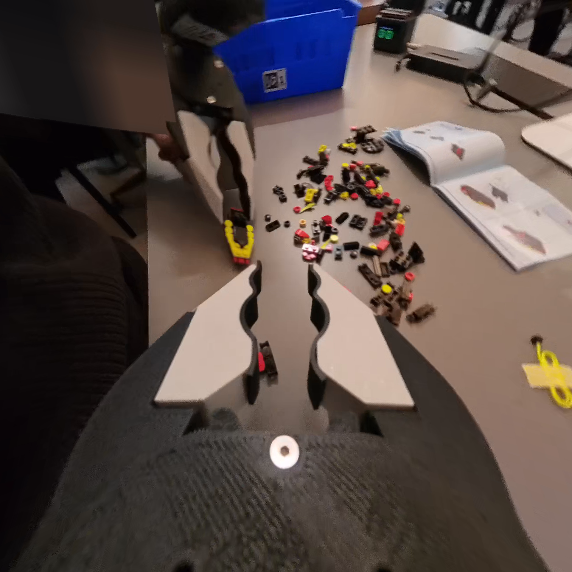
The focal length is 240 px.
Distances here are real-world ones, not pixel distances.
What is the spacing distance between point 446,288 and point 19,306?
12.88 inches

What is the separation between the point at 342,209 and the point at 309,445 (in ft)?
0.907

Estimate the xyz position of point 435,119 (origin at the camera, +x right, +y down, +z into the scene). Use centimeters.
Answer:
(23.4, -26.0, 37.6)

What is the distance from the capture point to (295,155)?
0.352 metres

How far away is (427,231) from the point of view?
0.262 m

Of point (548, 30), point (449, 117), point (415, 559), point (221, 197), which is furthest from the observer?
point (548, 30)

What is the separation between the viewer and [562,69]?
0.431m

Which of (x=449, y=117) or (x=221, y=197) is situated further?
(x=449, y=117)

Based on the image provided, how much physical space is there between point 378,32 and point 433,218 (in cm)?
52.8

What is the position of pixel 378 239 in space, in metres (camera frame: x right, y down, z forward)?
(0.100, -0.050, 0.261)

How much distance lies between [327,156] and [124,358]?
33.3 cm

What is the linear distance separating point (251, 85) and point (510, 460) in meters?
0.570

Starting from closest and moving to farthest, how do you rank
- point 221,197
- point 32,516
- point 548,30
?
1. point 32,516
2. point 221,197
3. point 548,30

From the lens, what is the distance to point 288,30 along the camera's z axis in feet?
1.195

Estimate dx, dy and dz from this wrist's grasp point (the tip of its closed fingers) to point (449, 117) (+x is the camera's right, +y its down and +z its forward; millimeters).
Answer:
(256, -249, 224)

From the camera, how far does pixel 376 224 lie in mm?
269

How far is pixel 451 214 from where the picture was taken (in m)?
0.273

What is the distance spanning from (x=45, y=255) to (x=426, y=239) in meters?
0.343

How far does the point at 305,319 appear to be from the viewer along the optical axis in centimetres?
21.8

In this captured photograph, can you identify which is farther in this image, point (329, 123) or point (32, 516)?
point (329, 123)

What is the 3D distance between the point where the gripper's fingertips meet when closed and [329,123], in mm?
355

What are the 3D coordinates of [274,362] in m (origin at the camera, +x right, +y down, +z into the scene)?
(-0.009, 0.064, 0.199)

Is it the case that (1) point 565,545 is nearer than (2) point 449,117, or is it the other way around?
(1) point 565,545

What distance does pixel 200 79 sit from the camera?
0.735 ft

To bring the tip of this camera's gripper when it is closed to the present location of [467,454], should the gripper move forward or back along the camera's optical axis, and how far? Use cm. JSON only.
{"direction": "back", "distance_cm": 10.0}

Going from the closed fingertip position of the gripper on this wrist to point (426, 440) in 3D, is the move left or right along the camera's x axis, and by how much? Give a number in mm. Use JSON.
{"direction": "right", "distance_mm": 32}

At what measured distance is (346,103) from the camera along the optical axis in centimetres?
42.3
